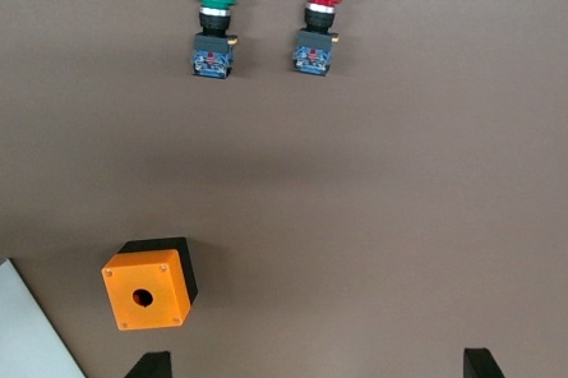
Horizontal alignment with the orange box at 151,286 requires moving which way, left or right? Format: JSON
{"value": "left"}
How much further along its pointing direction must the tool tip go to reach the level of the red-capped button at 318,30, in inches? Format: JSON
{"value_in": 13.3}
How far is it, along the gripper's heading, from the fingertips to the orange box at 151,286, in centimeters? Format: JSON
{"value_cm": 35.2}
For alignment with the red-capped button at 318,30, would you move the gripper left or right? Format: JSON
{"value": "left"}
